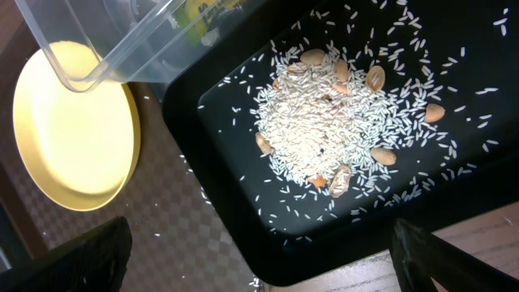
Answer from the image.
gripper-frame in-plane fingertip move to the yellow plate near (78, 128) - Left by 21.2 centimetres, then down by 3.9 centimetres.
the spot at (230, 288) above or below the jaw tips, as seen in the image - Below.
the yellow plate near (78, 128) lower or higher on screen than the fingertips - Higher.
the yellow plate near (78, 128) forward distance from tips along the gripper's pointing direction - 21.4 centimetres.
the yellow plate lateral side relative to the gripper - Left.
